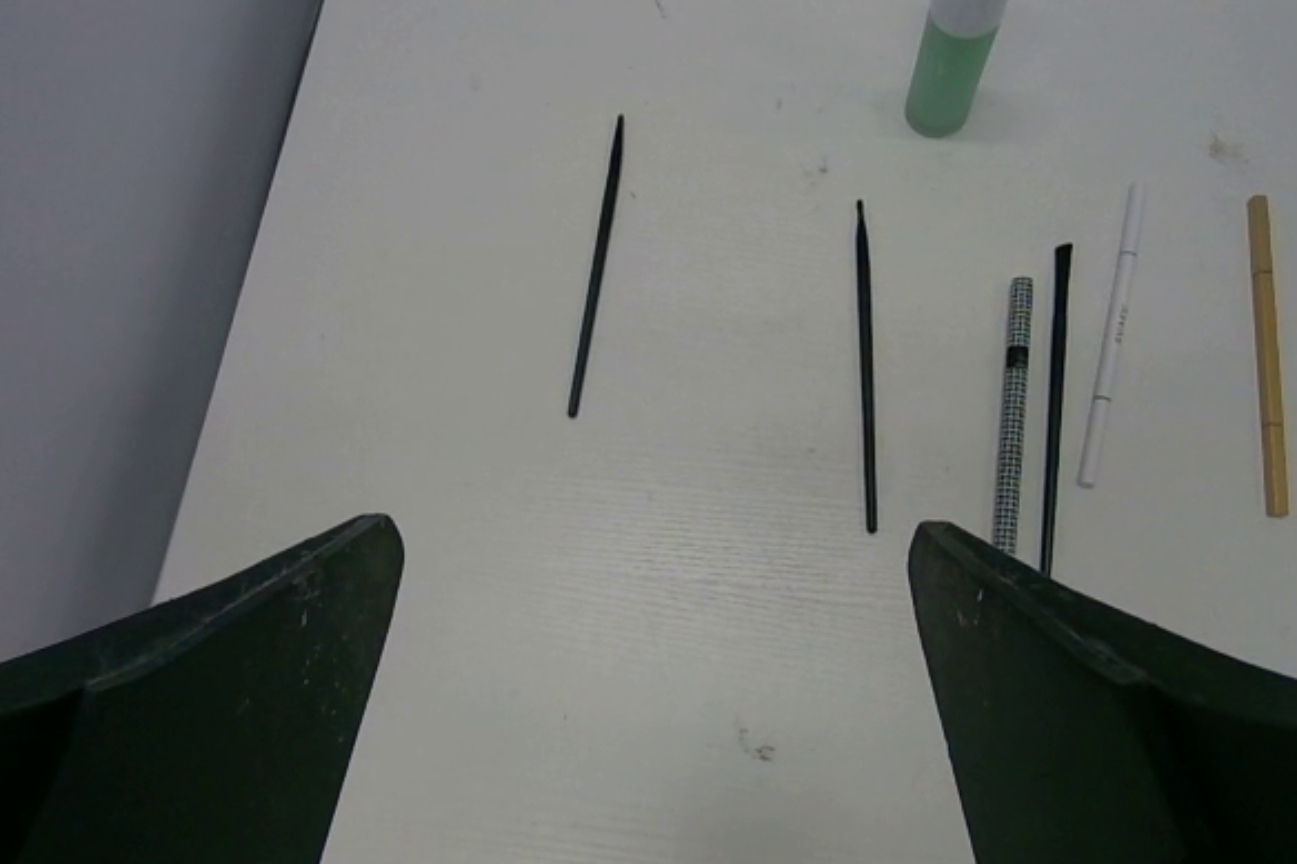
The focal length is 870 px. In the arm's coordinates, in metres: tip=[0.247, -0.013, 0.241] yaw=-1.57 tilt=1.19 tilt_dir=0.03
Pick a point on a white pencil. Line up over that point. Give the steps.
White pencil: at (1115, 334)
Going straight down, the gripper lands at: (715, 638)
Gap right in the picture ≈ 0.182 m
Gap up in the picture ≈ 0.133 m
Picture right, in the arm's axes = (cos(yaw), sin(yaw)) = (cos(-1.57), sin(-1.57)) = (0.001, -1.000)
Picture up, in the arm's axes = (-sin(yaw), cos(yaw)) = (1.000, 0.001)
Move = gap right × picture right + gap up × picture up = 0.182 × (0.001, -1.000) + 0.133 × (1.000, 0.001) = (0.133, -0.182) m
Goal = tip + move = (0.247, -0.013) + (0.133, -0.182) = (0.380, -0.195) m
Length of the move = √(0.133² + (-0.182)²) = 0.225 m
Lined up already (within 0.02 m)? 0.225 ≥ 0.02, so no
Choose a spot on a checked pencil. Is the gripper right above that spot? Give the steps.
Checked pencil: at (1018, 412)
Going straight down, the gripper lands at: (715, 638)
Gap right in the picture ≈ 0.134 m
Gap up in the picture ≈ 0.096 m
Picture right, in the arm's axes = (cos(yaw), sin(yaw)) = (cos(-1.57), sin(-1.57)) = (0.001, -1.000)
Picture up, in the arm's axes = (-sin(yaw), cos(yaw)) = (1.000, 0.001)
Move = gap right × picture right + gap up × picture up = 0.134 × (0.001, -1.000) + 0.096 × (1.000, 0.001) = (0.096, -0.134) m
Goal = tip + move = (0.247, -0.013) + (0.096, -0.134) = (0.343, -0.147) m
Length of the move = √(0.096² + (-0.134)²) = 0.165 m
Lined up (within 0.02 m)? 0.165 ≥ 0.02, so no
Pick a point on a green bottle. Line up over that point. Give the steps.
Green bottle: at (962, 23)
Going straight down, the gripper lands at: (715, 638)
Gap right in the picture ≈ 0.107 m
Gap up in the picture ≈ 0.240 m
Picture right, in the arm's axes = (cos(yaw), sin(yaw)) = (cos(-1.57), sin(-1.57)) = (0.001, -1.000)
Picture up, in the arm's axes = (-sin(yaw), cos(yaw)) = (1.000, 0.001)
Move = gap right × picture right + gap up × picture up = 0.107 × (0.001, -1.000) + 0.240 × (1.000, 0.001) = (0.240, -0.107) m
Goal = tip + move = (0.247, -0.013) + (0.240, -0.107) = (0.487, -0.120) m
Length of the move = √(0.240² + (-0.107)²) = 0.263 m
Lined up already (within 0.02 m)? 0.263 ≥ 0.02, so no
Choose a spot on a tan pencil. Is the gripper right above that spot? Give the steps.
Tan pencil: at (1267, 356)
Going straight down, the gripper lands at: (715, 638)
Gap right in the picture ≈ 0.245 m
Gap up in the picture ≈ 0.120 m
Picture right, in the arm's axes = (cos(yaw), sin(yaw)) = (cos(-1.57), sin(-1.57)) = (0.001, -1.000)
Picture up, in the arm's axes = (-sin(yaw), cos(yaw)) = (1.000, 0.001)
Move = gap right × picture right + gap up × picture up = 0.245 × (0.001, -1.000) + 0.120 × (1.000, 0.001) = (0.120, -0.245) m
Goal = tip + move = (0.247, -0.013) + (0.120, -0.245) = (0.367, -0.258) m
Length of the move = √(0.120² + (-0.245)²) = 0.273 m
Lined up (within 0.02 m)? 0.273 ≥ 0.02, so no
